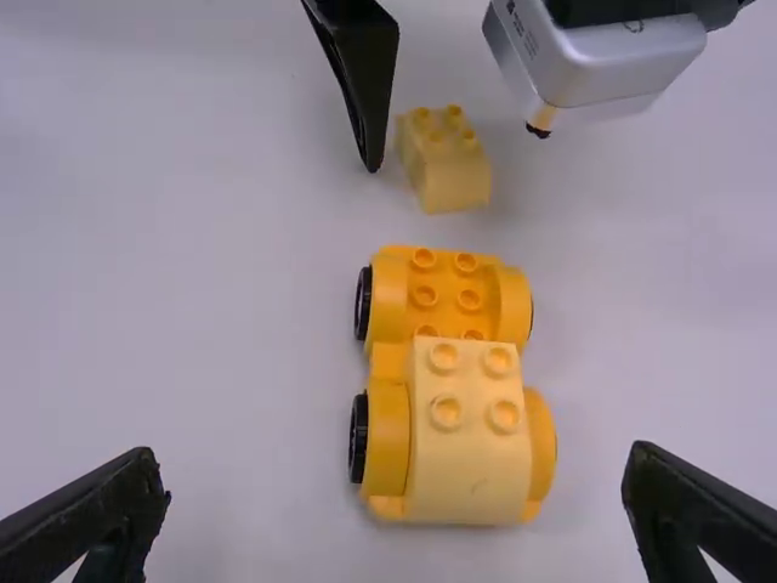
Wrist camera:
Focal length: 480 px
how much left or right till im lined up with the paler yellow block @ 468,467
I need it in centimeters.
2.0 centimeters right
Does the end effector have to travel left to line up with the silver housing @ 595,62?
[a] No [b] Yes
[a] No
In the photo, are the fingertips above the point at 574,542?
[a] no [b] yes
[b] yes
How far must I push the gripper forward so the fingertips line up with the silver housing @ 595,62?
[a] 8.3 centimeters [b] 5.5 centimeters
[b] 5.5 centimeters
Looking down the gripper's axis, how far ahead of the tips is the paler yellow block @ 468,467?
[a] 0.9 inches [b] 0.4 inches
[a] 0.9 inches
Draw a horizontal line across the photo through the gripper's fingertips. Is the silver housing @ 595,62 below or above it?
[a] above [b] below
[a] above
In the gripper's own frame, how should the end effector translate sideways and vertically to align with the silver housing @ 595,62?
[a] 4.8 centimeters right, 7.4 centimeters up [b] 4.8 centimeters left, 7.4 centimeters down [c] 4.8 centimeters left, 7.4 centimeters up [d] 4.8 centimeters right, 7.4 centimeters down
[a] 4.8 centimeters right, 7.4 centimeters up
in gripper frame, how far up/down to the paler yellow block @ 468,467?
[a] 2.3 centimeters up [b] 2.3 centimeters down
[b] 2.3 centimeters down
